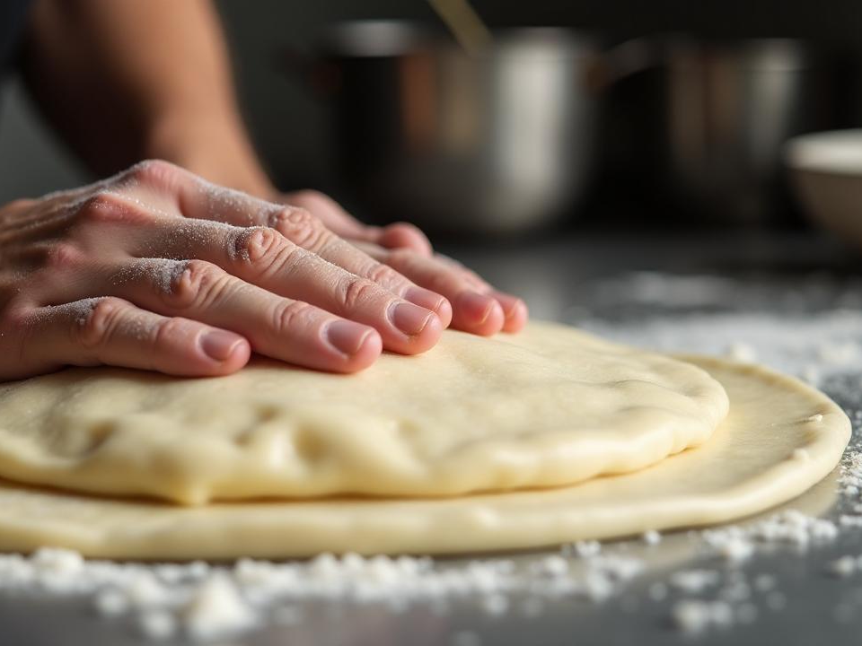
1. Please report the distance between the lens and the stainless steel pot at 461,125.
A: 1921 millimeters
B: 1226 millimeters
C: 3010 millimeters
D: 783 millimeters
B
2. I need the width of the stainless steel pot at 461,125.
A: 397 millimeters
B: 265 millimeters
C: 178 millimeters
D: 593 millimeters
C
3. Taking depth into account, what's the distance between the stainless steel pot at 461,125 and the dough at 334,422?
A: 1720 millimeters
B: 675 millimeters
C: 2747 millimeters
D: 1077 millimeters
B
